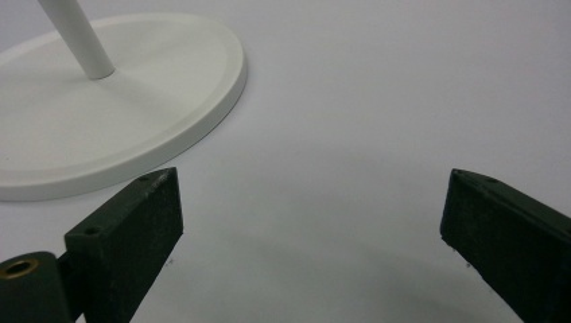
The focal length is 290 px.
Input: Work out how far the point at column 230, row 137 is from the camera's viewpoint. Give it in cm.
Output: 16.5cm
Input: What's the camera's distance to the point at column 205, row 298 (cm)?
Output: 10.7cm
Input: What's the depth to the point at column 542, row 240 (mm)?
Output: 60mm
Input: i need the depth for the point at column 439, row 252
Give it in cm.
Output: 11.5cm
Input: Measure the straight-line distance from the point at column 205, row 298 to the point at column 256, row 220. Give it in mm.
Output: 37mm
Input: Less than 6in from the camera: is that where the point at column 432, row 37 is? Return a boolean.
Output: False
